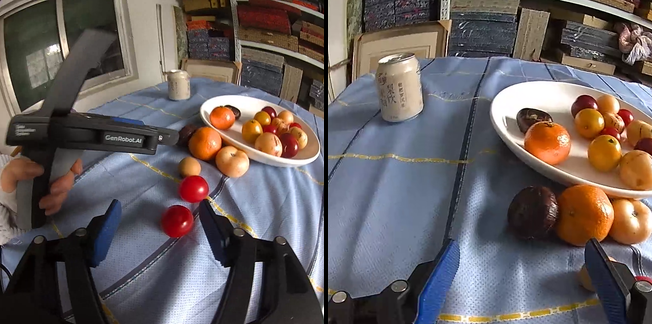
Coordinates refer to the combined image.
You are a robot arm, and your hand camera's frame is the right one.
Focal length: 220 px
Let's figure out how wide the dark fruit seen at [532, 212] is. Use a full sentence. The real-world width of the dark fruit seen at [532, 212] is close to 4 cm.
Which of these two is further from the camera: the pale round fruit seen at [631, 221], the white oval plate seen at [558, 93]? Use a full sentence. Of the pair the pale round fruit seen at [631, 221] and the white oval plate seen at [558, 93], the one farther out is the white oval plate.
